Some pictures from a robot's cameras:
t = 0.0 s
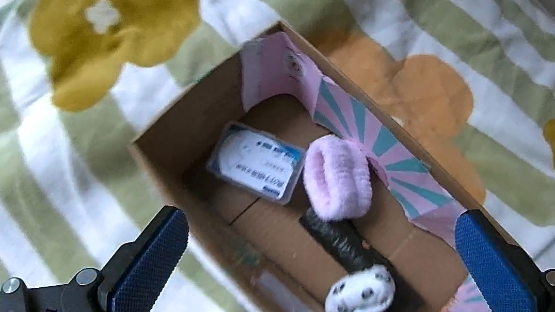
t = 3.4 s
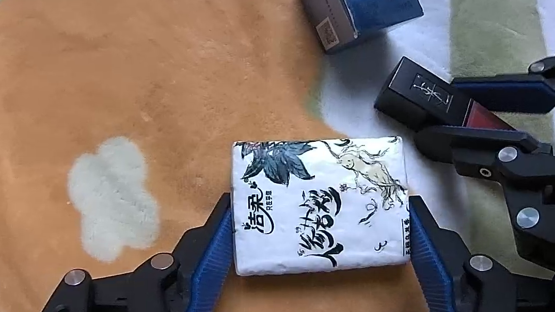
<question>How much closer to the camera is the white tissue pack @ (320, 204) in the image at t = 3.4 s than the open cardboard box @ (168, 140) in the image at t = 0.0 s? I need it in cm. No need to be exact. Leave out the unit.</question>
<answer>13</answer>
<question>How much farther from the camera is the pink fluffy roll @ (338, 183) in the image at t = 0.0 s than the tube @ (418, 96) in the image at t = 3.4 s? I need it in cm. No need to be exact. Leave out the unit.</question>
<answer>14</answer>
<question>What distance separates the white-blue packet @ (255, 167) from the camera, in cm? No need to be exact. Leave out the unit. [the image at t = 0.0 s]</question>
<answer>27</answer>
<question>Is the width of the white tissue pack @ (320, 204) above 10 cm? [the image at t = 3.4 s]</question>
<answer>no</answer>
